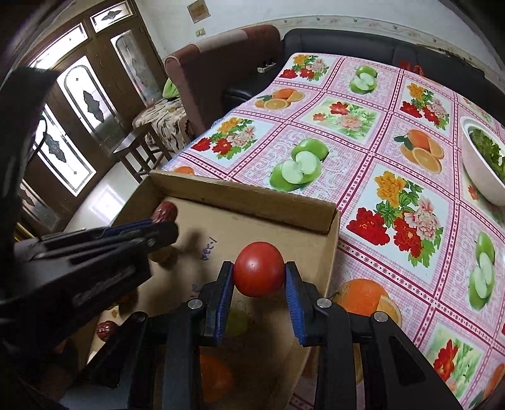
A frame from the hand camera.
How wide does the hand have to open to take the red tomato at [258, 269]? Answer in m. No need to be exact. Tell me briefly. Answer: The red tomato at [258, 269] is roughly 0.03 metres across.
